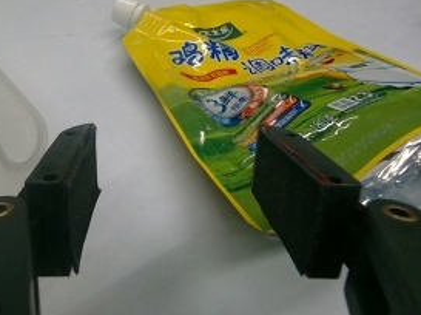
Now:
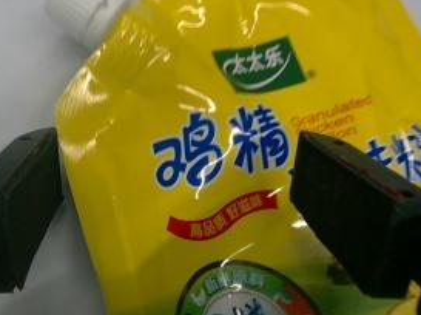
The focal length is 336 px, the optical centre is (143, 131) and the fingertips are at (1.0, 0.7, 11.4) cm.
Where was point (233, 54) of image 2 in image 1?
[203, 30]
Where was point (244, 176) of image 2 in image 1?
[216, 62]
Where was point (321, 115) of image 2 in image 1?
[253, 44]
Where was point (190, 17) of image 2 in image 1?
[179, 18]
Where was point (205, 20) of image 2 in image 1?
[187, 18]
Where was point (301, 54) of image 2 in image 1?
[238, 26]
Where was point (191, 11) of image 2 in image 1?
[179, 16]
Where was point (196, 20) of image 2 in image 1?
[182, 18]
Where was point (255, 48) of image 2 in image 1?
[214, 28]
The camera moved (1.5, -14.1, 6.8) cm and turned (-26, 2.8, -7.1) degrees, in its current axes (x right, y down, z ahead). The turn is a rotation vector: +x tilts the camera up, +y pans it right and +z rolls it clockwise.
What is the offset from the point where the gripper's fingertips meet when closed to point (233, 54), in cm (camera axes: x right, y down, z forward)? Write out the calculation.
Same point in image 1: (203, 30)
Lens distortion: small
Corrected for the turn = (203, 30) rotated by (26, -2.8, 7.1) degrees = (228, -165)
Shift in y = -165 − 54 = -219 px
Pixels from centre = -165 − 131 = -296 px
Depth = (focal length × move down − pixels from centre × move ahead) / shift = (336 × (-14.1) − (-296) × 6.8) / (-219) = (-4737.6 − (-2012.8)) / (-219) = -2724.8 / (-219) = 12.4 cm
Right of the camera = (x − centre x) × depth / focal length = (233 − 143) × 12.4 / 336 = 3.3 cm
Down from the camera = (y − centre y) × depth / focal length = (54 − 131) × 12.4 / 336 = -2.8 cm
From the fingertips = (right, down, depth) − fingertips = (3.3, -2.8, 12.4) − (1.0, 0.7, 11.4) = (2.3, -3.5, 1.0) cm
Between the fingers? no
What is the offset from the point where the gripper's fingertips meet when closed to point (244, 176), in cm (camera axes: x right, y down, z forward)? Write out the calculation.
Same point in image 1: (216, 62)
Lens distortion: small
Corrected for the turn = (216, 62) rotated by (26, -2.8, 7.1) degrees = (234, -113)
Shift in y = -113 − 176 = -289 px
Pixels from centre = -113 − 131 = -244 px
Depth = (focal length × move down − pixels from centre × move ahead) / shift = (336 × (-14.1) − (-244) × 6.8) / (-289) = (-4737.6 − (-1659.2)) / (-289) = -3078.4 / (-289) = 10.7 cm
Right of the camera = (x − centre x) × depth / focal length = (244 − 143) × 10.7 / 336 = 3.2 cm
Down from the camera = (y − centre y) × depth / focal length = (176 − 131) × 10.7 / 336 = 1.4 cm
From the fingertips = (right, down, depth) − fingertips = (3.2, 1.4, 10.7) − (1.0, 0.7, 11.4) = (2.2, 0.7, -0.7) cm
Between the fingers? maybe
